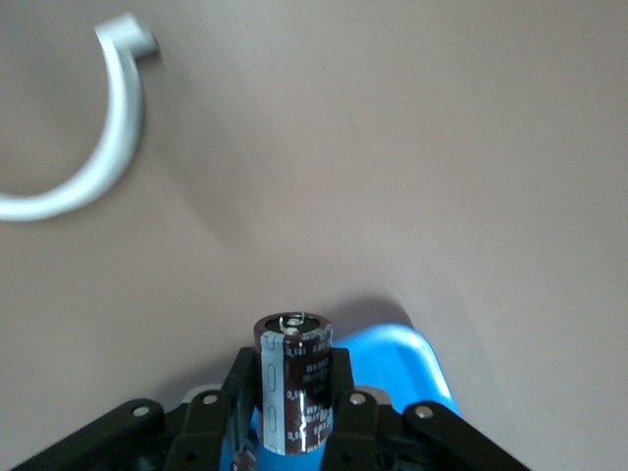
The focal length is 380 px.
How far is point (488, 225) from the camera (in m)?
0.289
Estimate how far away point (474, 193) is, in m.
0.283
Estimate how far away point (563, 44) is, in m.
0.263
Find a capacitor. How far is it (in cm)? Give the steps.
Position in the image: (292, 340)
Opposite edges: (258, 383), (330, 383)
Size in pixels = 330 - 258 = 72 px
Actual size ≈ 2.6 cm
Depth = focal length × actual size / size in pixels = 380 × 2.6 / 72 = 13.7 cm
